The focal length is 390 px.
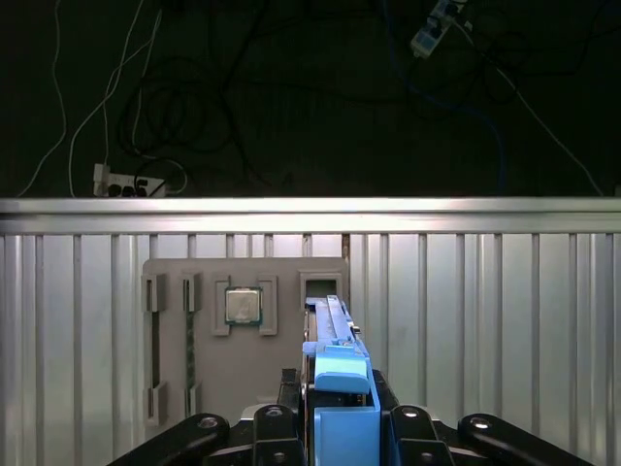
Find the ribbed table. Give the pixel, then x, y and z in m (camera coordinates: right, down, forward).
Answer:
(484,340), at (0.181, 0.106, 0.398)

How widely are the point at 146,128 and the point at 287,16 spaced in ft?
1.882

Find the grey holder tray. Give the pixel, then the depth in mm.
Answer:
(291,360), 385 mm

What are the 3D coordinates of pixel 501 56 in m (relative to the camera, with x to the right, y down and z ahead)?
(0.612, -0.583, 1.221)

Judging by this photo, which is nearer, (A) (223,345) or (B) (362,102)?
(A) (223,345)

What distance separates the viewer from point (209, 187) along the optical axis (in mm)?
1219

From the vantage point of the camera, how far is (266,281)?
0.378 m

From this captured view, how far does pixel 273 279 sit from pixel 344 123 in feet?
3.097

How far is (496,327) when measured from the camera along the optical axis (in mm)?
398

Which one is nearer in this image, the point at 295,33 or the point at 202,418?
the point at 202,418

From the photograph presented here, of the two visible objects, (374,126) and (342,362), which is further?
(374,126)

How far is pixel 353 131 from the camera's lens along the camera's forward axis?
122.0cm

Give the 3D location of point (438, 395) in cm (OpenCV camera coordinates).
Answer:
(13.2, 16.4, 39.7)

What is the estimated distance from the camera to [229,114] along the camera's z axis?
1.212 meters

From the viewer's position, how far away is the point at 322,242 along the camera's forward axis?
395 millimetres

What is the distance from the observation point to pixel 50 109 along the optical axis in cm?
121.2

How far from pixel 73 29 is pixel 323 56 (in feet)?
2.635

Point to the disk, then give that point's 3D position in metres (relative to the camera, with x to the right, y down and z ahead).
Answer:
(333,336), at (0.010, 0.043, 0.166)

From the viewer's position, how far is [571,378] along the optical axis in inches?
15.70

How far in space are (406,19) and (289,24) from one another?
37.1 centimetres
